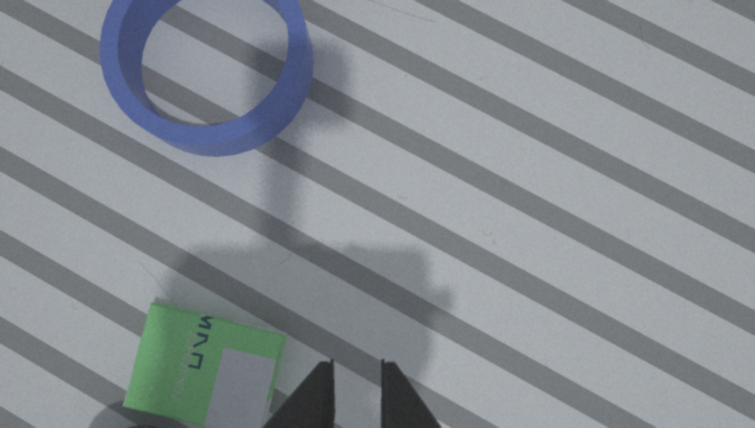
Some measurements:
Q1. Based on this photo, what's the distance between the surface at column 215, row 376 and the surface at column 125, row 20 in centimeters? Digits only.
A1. 16.4

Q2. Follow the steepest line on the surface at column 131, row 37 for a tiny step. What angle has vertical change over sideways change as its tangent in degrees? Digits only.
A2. 90

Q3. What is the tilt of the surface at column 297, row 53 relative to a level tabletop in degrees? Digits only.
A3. 0

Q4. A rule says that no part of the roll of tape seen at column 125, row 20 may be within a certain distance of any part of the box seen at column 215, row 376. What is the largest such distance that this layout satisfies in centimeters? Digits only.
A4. 7.1

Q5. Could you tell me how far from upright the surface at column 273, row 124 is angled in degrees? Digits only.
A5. 0

